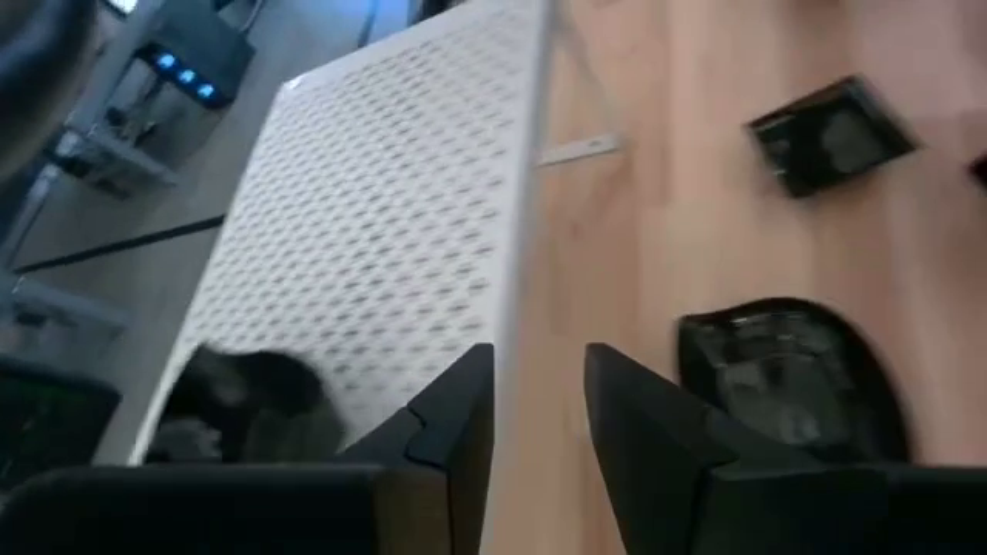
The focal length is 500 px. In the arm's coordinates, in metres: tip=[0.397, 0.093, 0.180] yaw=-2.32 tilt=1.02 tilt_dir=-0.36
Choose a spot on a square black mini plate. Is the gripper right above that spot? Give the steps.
Square black mini plate: at (830, 136)
Going straight down, the gripper lands at: (722, 490)
Gap right in the picture ≈ 0.102 m
Gap up in the picture ≈ 0.174 m
Picture right, in the arm's axes = (cos(yaw), sin(yaw)) = (cos(-2.32), sin(-2.32)) = (-0.681, -0.732)
Picture up, in the arm's axes = (-sin(yaw), cos(yaw)) = (0.732, -0.681)
Move = gap right × picture right + gap up × picture up = 0.102 × (-0.681, -0.732) + 0.174 × (0.732, -0.681) = (0.058, -0.193) m
New position = tip + move = (0.397, 0.093) + (0.058, -0.193) = (0.455, -0.100) m
Distance to move = √(0.058² + (-0.193)²) = 0.202 m
Lined up (within 0.02 m)? 0.202 ≥ 0.02, so no
